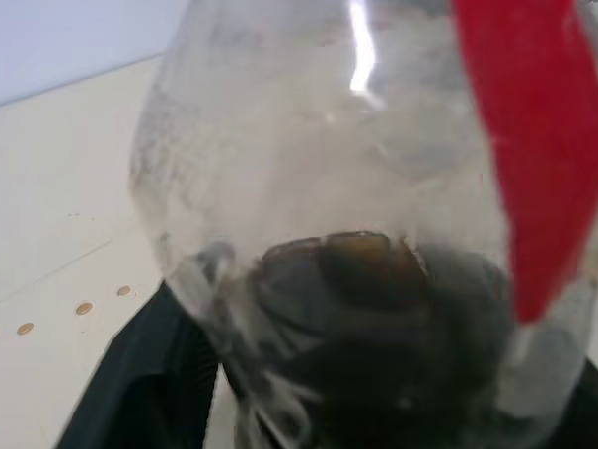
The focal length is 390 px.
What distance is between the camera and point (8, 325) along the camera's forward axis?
0.593 ft

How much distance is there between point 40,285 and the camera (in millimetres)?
200

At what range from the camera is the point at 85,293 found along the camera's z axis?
7.51 inches

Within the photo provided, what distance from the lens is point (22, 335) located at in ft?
0.576

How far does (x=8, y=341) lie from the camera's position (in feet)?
0.567
